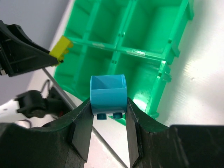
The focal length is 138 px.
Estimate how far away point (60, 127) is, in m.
0.070
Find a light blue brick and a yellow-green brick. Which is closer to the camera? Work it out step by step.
Light blue brick: pixel (108, 92), depth ≈ 12.0 cm
Yellow-green brick: pixel (61, 47), depth ≈ 26.3 cm
Depths: 12.0 < 26.3
Closer to the camera: light blue brick
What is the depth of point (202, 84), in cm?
28.8
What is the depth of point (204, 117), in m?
0.279
